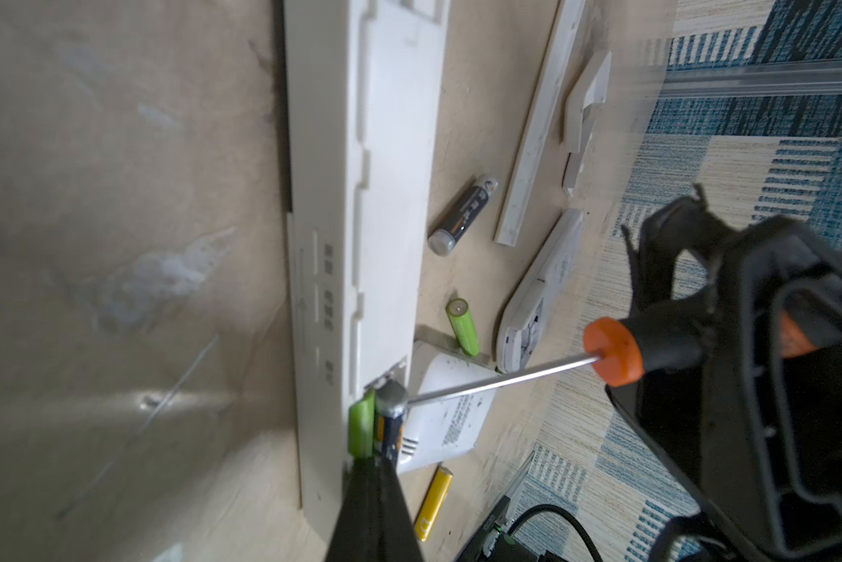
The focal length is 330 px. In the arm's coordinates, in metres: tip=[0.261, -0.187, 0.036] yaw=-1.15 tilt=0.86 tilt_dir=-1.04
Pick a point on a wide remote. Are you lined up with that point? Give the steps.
Wide remote: at (447, 412)
Where the gripper would land, going straight down: (310, 432)
Offset right in the image ≈ 0.064 m
Offset up in the image ≈ -0.024 m, ignoring height (the point only appears above the landing spot because of the viewpoint)
Image right, in the arm's axes = (cos(yaw), sin(yaw)) = (cos(-1.15), sin(-1.15)) = (0.408, -0.913)
Image up, in the arm's axes = (-sin(yaw), cos(yaw)) = (0.913, 0.408)
Move = offset right × image right + offset up × image up = 0.064 × (0.408, -0.913) + (-0.024) × (0.913, 0.408) = (0.004, -0.068) m
Goal = tip + move = (0.261, -0.187) + (0.004, -0.068) = (0.265, -0.255) m
Distance to move = √(0.004² + (-0.068)²) = 0.068 m
Lined up (within 0.02 m)? 0.068 ≥ 0.02, so no
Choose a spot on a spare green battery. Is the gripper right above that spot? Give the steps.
Spare green battery: at (462, 328)
Where the gripper would land, going straight down: (310, 432)
Offset right in the image ≈ 0.089 m
Offset up in the image ≈ 0.003 m
Image right, in the arm's axes = (cos(yaw), sin(yaw)) = (cos(-1.15), sin(-1.15)) = (0.408, -0.913)
Image up, in the arm's axes = (-sin(yaw), cos(yaw)) = (0.913, 0.408)
Move = offset right × image right + offset up × image up = 0.089 × (0.408, -0.913) + 0.003 × (0.913, 0.408) = (0.039, -0.080) m
Goal = tip + move = (0.261, -0.187) + (0.039, -0.080) = (0.300, -0.267) m
Distance to move = √(0.039² + (-0.080)²) = 0.089 m
Lined up (within 0.02 m)? 0.089 ≥ 0.02, so no
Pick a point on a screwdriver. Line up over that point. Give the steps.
Screwdriver: at (637, 350)
Where the gripper would land, going straight down: (310, 432)
Offset right in the image ≈ 0.059 m
Offset up in the image ≈ 0.032 m
Image right, in the arm's axes = (cos(yaw), sin(yaw)) = (cos(-1.15), sin(-1.15)) = (0.408, -0.913)
Image up, in the arm's axes = (-sin(yaw), cos(yaw)) = (0.913, 0.408)
Move = offset right × image right + offset up × image up = 0.059 × (0.408, -0.913) + 0.032 × (0.913, 0.408) = (0.053, -0.041) m
Goal = tip + move = (0.261, -0.187) + (0.053, -0.041) = (0.314, -0.228) m
Distance to move = √(0.053² + (-0.041)²) = 0.067 m
Lined up before moving (within 0.02 m)? 0.067 ≥ 0.02, so no
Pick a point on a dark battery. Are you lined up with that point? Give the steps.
Dark battery: at (390, 420)
Where the gripper would land, going straight down: (310, 432)
Offset right in the image ≈ 0.003 m
Offset up in the image ≈ 0.021 m
Image right, in the arm's axes = (cos(yaw), sin(yaw)) = (cos(-1.15), sin(-1.15)) = (0.408, -0.913)
Image up, in the arm's axes = (-sin(yaw), cos(yaw)) = (0.913, 0.408)
Move = offset right × image right + offset up × image up = 0.003 × (0.408, -0.913) + 0.021 × (0.913, 0.408) = (0.020, 0.006) m
Goal = tip + move = (0.261, -0.187) + (0.020, 0.006) = (0.281, -0.181) m
Distance to move = √(0.020² + 0.006²) = 0.021 m
Lined up (within 0.02 m)? 0.021 ≥ 0.02, so no
